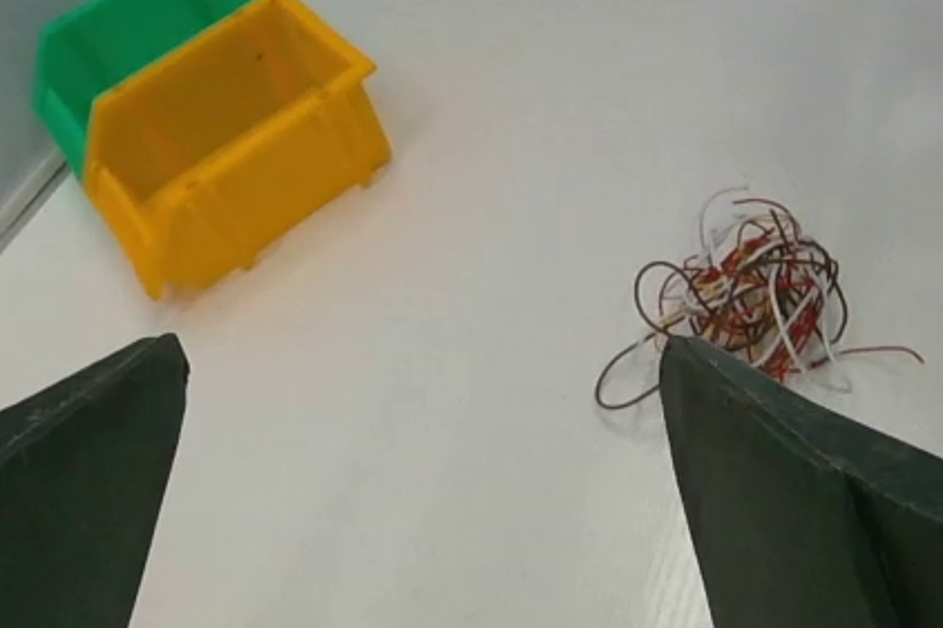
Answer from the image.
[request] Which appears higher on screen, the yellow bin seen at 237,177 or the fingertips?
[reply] The yellow bin seen at 237,177.
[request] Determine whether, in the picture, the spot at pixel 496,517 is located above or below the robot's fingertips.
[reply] Below.
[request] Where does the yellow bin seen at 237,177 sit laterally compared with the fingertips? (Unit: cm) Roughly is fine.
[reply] 11 cm left.
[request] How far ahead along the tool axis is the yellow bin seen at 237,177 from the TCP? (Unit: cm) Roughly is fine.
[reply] 26 cm.
